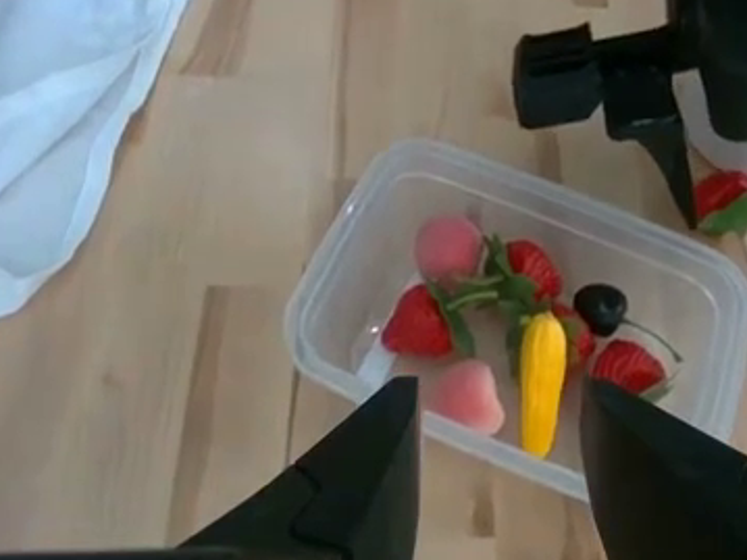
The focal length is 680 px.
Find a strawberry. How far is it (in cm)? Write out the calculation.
Location: (614, 363)
Edges: (601, 354), (664, 380)
Apparent size = √((664 - 601)² + (380 - 354)²) = 68 px
Actual size ≈ 2.9 cm
Distance from the camera = focal length × actual size / apparent size = 680 × 2.9 / 68 = 29.0 cm
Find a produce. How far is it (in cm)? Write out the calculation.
Location: (462, 398)
Edges: (439, 376), (503, 408)
Apparent size = √((503 - 439)² + (408 - 376)²) = 72 px
Actual size ≈ 3.0 cm
Distance from the camera = focal length × actual size / apparent size = 680 × 3.0 / 72 = 28.3 cm
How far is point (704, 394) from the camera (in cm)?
27.3
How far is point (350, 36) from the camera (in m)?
0.40
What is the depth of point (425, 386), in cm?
30.2
